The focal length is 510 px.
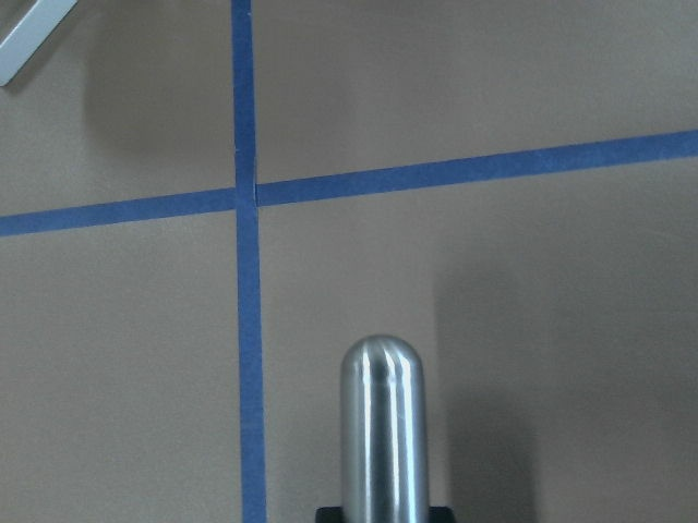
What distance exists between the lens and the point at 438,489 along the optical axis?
0.588ft

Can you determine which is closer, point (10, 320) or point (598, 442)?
point (598, 442)

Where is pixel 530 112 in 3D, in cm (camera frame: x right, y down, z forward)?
(6.9, -5.8, 19.3)

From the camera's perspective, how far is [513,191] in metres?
0.190

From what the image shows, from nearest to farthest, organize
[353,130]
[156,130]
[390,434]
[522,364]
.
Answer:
[390,434] < [522,364] < [353,130] < [156,130]

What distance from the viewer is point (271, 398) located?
0.198m

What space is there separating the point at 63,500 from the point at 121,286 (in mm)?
92

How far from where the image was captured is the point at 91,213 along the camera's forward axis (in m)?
0.228

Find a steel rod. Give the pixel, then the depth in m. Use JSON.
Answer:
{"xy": [382, 426], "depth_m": 0.154}

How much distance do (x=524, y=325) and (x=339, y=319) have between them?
68 mm

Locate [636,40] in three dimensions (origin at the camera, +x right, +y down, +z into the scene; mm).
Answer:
(107, -83, 188)

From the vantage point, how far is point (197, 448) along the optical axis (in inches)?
7.95

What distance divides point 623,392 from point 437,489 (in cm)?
7.2

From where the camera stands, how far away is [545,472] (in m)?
0.174

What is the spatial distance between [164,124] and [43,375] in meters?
0.123

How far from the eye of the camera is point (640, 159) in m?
0.182

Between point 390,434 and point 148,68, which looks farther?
point 148,68

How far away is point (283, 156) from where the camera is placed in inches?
8.35
